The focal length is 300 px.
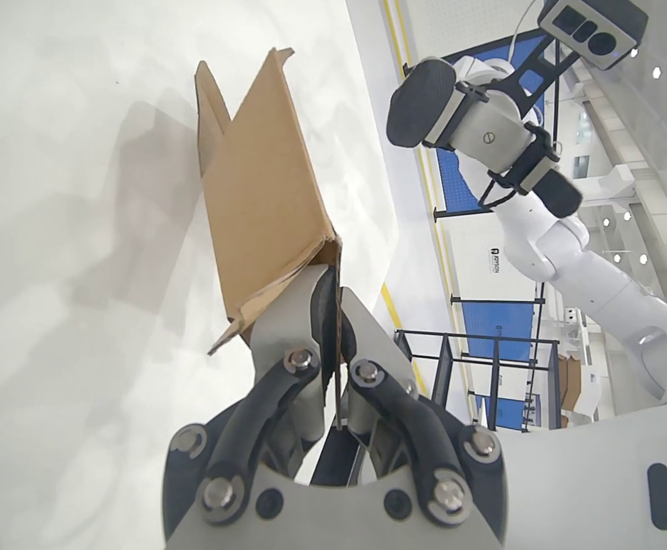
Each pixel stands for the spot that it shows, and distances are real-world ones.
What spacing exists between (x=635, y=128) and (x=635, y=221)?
148.7 centimetres

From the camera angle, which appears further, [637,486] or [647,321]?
[647,321]

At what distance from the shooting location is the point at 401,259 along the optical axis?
8.293 ft

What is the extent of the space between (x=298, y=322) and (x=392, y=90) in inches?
111.81

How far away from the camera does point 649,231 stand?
13.268ft

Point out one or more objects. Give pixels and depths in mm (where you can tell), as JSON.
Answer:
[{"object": "carton", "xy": [263, 187]}, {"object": "desk", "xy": [49, 144], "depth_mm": 167}]

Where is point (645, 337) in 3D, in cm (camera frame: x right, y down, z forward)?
(47.0, 9.3, 41.2)

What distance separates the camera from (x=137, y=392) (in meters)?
0.207

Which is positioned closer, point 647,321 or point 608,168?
point 647,321

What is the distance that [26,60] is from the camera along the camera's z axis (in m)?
0.155

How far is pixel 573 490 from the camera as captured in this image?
0.341m

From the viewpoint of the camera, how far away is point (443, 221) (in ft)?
11.747

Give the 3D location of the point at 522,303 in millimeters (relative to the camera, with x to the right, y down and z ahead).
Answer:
(2250, 332, 3476)

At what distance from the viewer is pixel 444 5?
223.7 cm

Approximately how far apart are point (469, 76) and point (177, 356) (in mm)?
387

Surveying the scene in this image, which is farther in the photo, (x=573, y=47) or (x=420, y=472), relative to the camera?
(x=573, y=47)

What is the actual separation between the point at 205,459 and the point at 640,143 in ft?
21.841

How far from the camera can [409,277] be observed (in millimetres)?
2667
